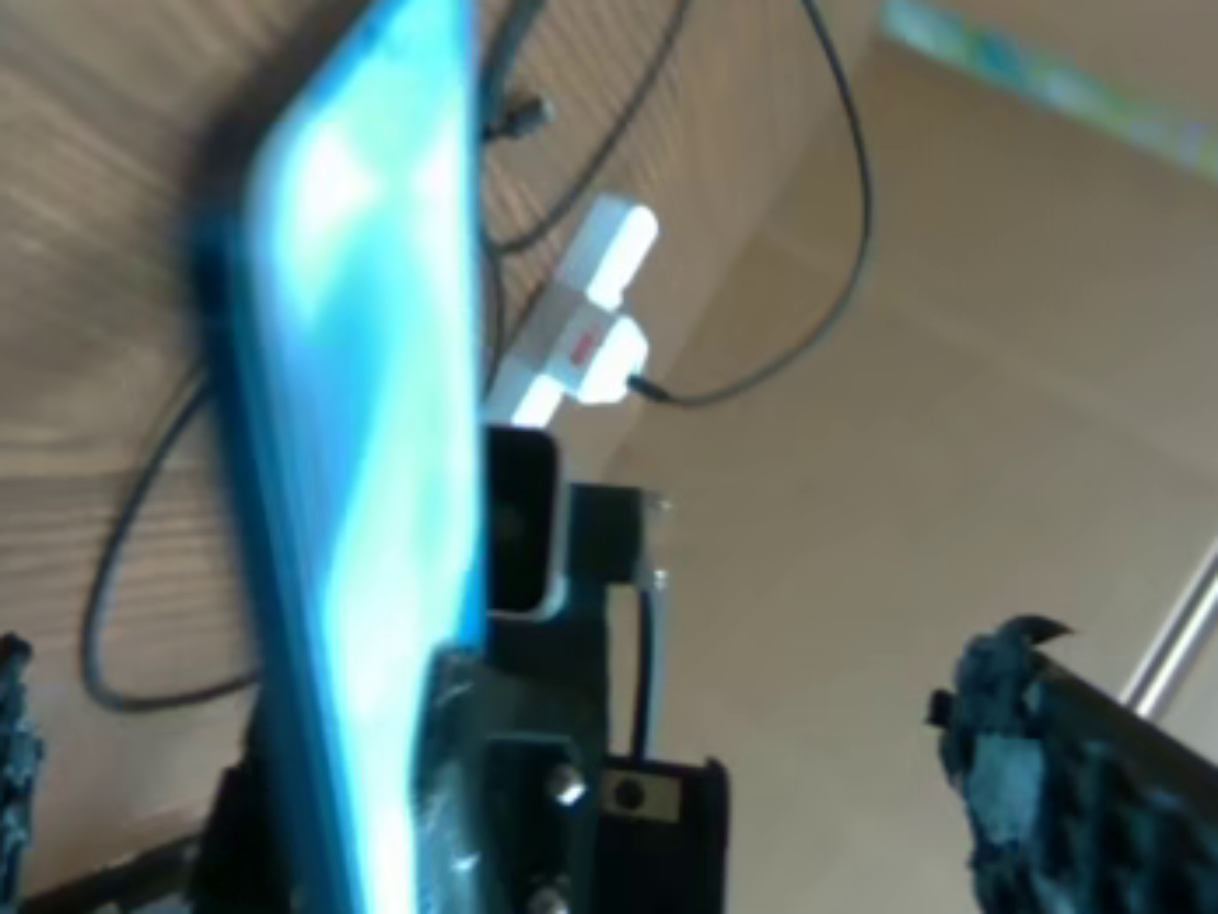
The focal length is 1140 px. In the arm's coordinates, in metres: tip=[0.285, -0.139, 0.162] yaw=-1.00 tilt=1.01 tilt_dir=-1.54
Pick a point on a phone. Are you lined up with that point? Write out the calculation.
Phone: pixel (337, 204)
Where the gripper would land, going straight down: (292, 590)
Error right in the image: about 0.023 m
Error up in the image: about 0.025 m
Image right, in the arm's axes = (cos(yaw), sin(yaw)) = (cos(-1.00), sin(-1.00)) = (0.540, -0.841)
Image up, in the arm's axes = (-sin(yaw), cos(yaw)) = (0.841, 0.540)
Move = error right * image right + error up * image up = 0.023 * (0.540, -0.841) + 0.025 * (0.841, 0.540) = (0.033, -0.006) m
New position = tip + move = (0.285, -0.139) + (0.033, -0.006) = (0.318, -0.145) m
Length of the move = sqrt(0.033^2 + (-0.006)^2) = 0.034 m
Lined up (within 0.02 m)? 0.034 >= 0.02, so no
